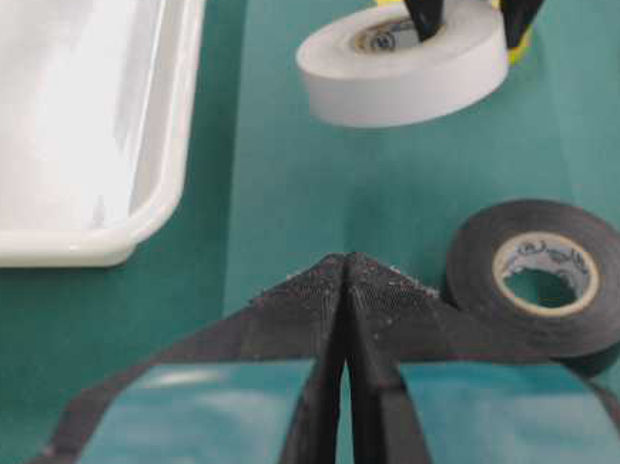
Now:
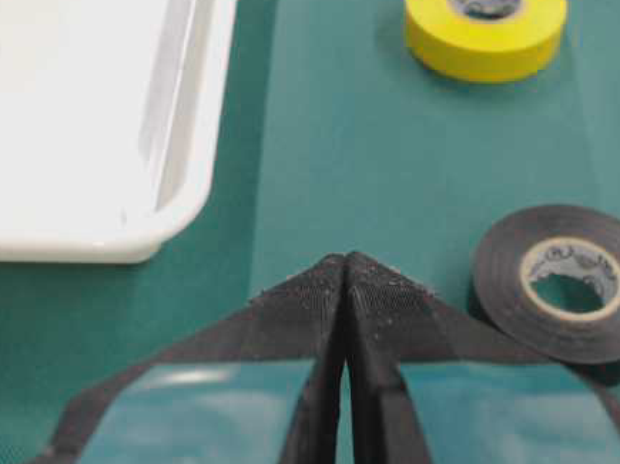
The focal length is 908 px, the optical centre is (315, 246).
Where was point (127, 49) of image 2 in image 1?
[97, 51]
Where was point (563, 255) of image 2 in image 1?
[536, 250]
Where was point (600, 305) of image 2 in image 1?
[573, 298]
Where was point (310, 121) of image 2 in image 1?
[282, 121]
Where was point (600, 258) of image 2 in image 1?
[573, 252]
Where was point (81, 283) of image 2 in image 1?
[56, 289]
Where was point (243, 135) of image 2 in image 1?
[215, 136]
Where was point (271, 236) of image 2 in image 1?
[245, 237]
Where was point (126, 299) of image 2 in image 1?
[101, 304]
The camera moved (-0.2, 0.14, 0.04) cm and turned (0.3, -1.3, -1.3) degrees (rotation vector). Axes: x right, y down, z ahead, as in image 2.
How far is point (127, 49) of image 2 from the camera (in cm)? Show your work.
Same point in image 1: (97, 51)
Lens distortion: small
Corrected for the turn = (97, 51) rotated by (-0.3, 1.3, 1.3) degrees = (123, 52)
Disparity in x = 123 - 127 = -4 px, too small to triangulate
Depth by eye: about 42.2 cm
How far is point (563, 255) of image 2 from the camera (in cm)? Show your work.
Same point in image 1: (536, 250)
Lens distortion: small
Corrected for the turn = (536, 250) rotated by (-0.3, 1.3, 1.3) degrees = (558, 260)
Disparity in x = 558 - 563 = -5 px, too small to triangulate
Depth by eye: about 33.1 cm
